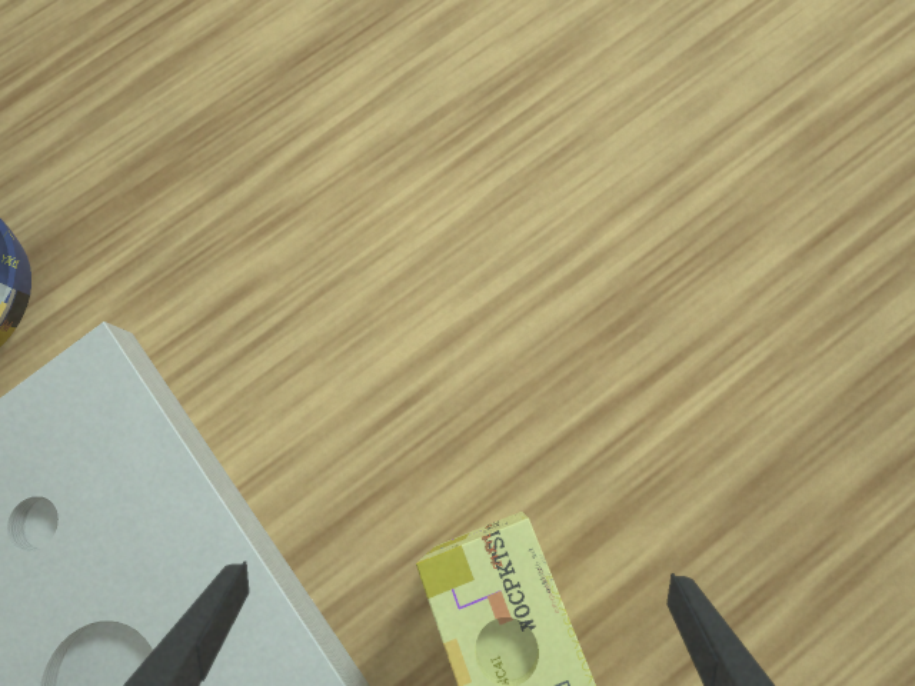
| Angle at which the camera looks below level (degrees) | 76 deg |
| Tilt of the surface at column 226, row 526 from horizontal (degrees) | 1 deg |
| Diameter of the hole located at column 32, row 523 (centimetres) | 2.1 cm |
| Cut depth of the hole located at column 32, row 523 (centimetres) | 0.9 cm |
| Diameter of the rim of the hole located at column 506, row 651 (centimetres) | 1.9 cm |
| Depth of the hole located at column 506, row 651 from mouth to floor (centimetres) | 0.7 cm |
